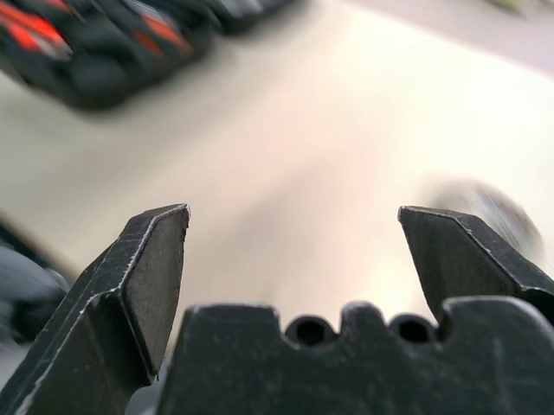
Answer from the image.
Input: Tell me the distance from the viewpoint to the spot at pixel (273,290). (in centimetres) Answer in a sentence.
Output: The distance between the camera and the spot at pixel (273,290) comes out to 15.8 centimeters.
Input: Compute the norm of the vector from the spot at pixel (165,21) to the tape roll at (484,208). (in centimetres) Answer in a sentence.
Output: From the spot at pixel (165,21) to the tape roll at (484,208) it is 26.1 centimeters.
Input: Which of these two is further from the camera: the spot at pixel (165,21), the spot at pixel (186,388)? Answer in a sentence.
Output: Of the spot at pixel (165,21) and the spot at pixel (186,388), the one with the larger depth is the spot at pixel (165,21).
